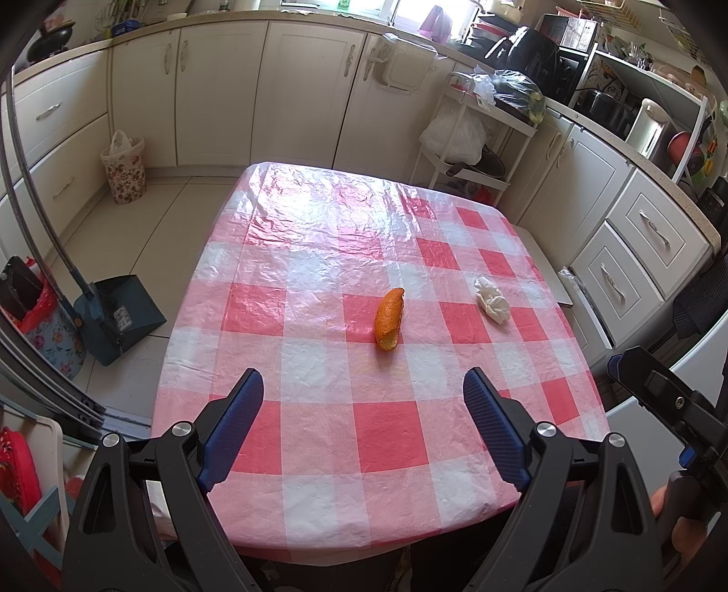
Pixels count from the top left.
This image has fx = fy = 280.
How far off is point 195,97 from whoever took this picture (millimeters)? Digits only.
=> 765
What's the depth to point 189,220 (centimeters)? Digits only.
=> 89.2
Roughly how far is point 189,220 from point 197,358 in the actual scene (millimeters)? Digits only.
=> 937
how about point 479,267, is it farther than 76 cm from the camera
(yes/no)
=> no
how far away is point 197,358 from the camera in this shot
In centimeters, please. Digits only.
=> 19.2
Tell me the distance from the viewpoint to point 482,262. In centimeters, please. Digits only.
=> 38.5
